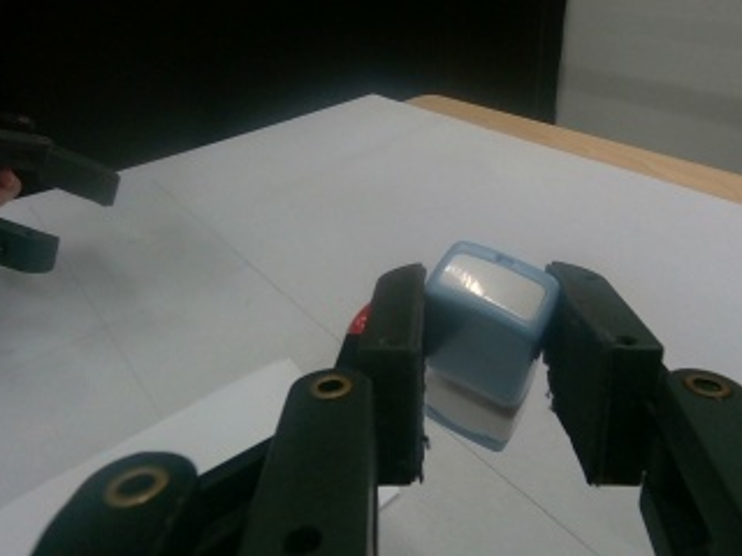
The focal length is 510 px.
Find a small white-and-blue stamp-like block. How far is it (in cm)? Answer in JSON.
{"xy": [492, 295], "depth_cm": 9.0}
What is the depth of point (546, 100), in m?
1.690
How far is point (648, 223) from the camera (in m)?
0.364
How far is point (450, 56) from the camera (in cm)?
124.4
